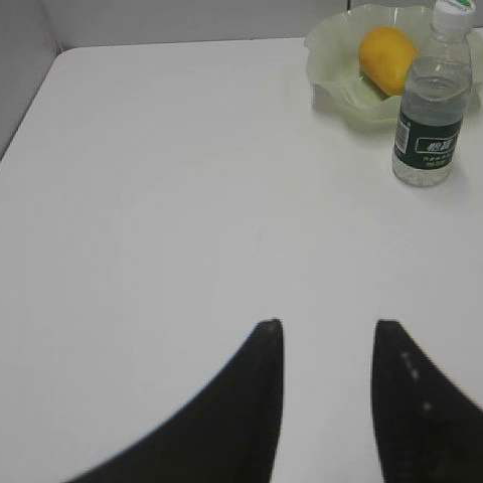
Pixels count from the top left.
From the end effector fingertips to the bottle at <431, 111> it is 34.8 cm.
